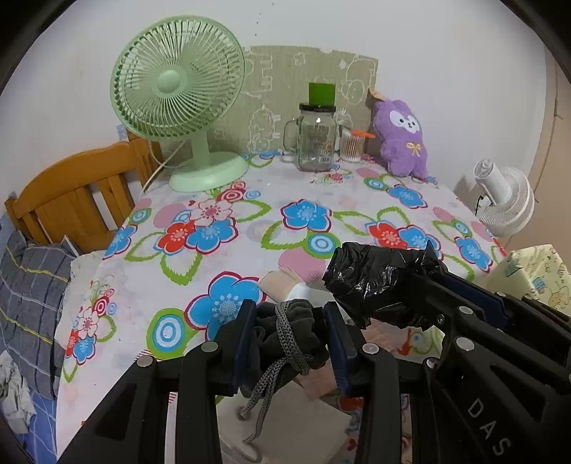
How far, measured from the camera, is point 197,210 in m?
0.33

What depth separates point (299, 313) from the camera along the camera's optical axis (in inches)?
4.35

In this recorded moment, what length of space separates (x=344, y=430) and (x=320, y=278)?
157mm

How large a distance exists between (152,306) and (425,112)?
772 mm

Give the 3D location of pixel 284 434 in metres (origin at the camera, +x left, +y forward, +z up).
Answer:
(0.003, 0.122, -0.140)

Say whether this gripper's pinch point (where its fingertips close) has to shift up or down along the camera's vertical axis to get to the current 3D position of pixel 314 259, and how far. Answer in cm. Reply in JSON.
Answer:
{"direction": "up", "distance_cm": 2.2}

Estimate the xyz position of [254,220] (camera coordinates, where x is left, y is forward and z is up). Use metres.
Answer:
(0.048, 0.309, 0.040)

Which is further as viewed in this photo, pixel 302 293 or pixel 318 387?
pixel 302 293

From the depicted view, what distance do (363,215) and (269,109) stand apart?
35.1 centimetres

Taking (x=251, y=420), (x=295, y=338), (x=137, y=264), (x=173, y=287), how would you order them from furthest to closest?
(x=137, y=264)
(x=173, y=287)
(x=251, y=420)
(x=295, y=338)

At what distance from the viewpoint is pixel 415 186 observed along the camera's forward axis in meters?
0.41

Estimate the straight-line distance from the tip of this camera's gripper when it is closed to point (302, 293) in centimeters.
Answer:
7.0

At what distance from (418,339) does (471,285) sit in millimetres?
113

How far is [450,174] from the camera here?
0.61 meters

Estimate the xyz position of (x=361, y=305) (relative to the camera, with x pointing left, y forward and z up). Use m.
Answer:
(-0.041, 0.115, -0.031)

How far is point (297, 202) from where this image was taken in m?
0.34

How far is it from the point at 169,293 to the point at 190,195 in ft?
0.72

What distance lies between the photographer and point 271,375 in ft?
0.29

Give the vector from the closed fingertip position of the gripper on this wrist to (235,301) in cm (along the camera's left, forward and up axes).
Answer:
(5.2, 8.2, -1.8)

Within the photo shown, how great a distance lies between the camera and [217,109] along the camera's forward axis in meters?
0.28

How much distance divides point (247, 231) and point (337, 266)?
0.622 feet

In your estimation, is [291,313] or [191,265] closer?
[291,313]

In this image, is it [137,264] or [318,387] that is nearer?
[318,387]

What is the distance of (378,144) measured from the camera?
475 millimetres

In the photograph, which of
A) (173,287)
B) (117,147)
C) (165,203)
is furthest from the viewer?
(117,147)

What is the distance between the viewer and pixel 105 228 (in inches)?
22.32

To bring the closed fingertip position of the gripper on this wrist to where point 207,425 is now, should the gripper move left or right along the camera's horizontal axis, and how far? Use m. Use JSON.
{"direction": "left", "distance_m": 0.021}
